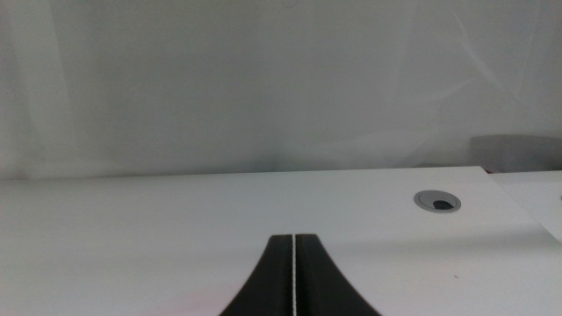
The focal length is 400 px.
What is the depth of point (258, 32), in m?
0.531
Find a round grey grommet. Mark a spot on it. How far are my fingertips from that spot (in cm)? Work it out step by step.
Where the fingertips would meet: at (299, 267), depth ≈ 11.9 cm
Round grey grommet: at (440, 202), depth ≈ 51.0 cm
Ahead = object depth − fingertip depth = 51.0 − 11.9 = 39.1 cm
Right of the fingertips ≈ 20.4 cm
Down from the fingertips ≈ 2.2 cm
Total distance = √(ahead² + right² + down²) = √(39.1² + 20.4² + 2.2²) = 44.2 cm
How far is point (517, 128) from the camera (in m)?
0.641
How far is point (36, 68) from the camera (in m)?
0.525
